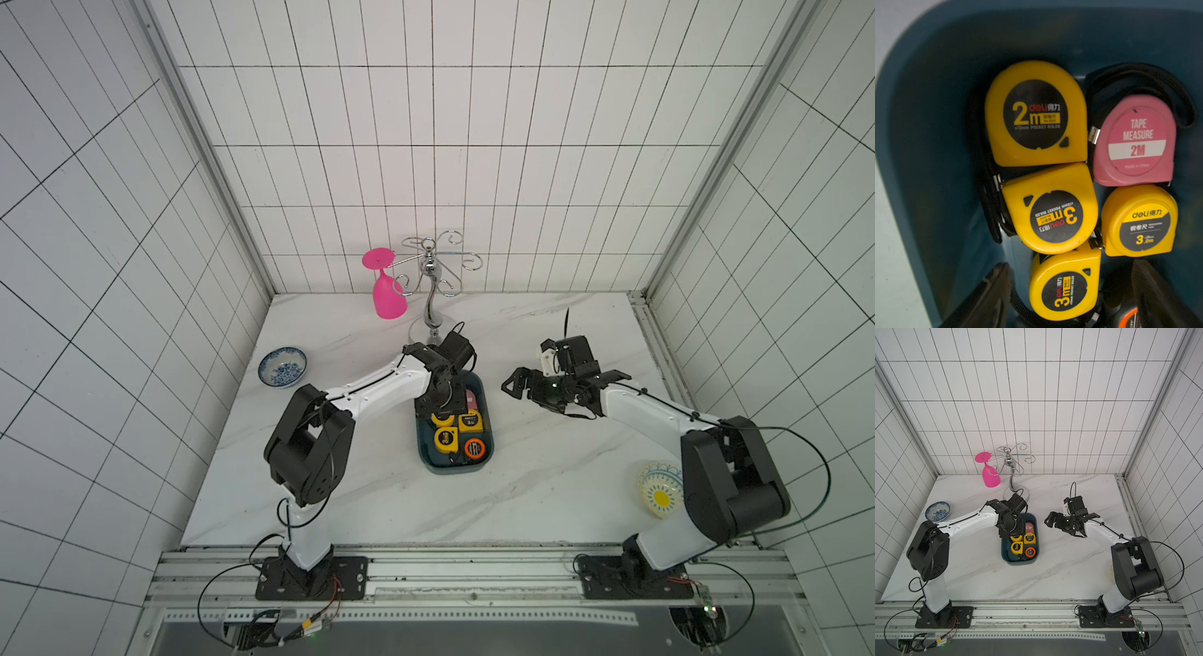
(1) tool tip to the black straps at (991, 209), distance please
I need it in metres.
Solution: approximately 0.057 metres
